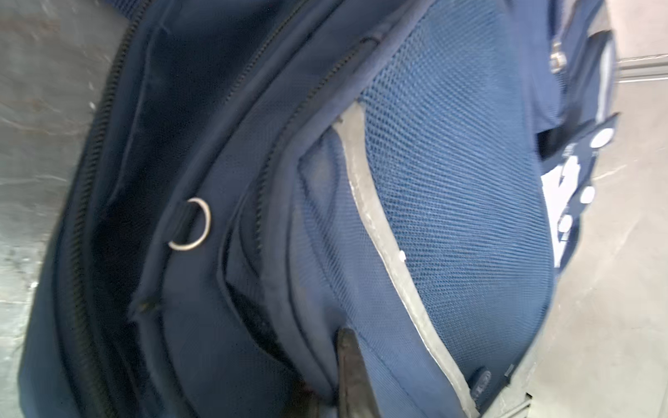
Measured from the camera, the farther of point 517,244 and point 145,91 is point 517,244.
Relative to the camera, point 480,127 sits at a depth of 4.3 inches.
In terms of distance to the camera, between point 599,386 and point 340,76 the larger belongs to point 599,386.
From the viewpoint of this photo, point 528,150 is 5.6 inches away.
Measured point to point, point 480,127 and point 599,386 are 30.9 inches apart.
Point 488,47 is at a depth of 3.8 inches.
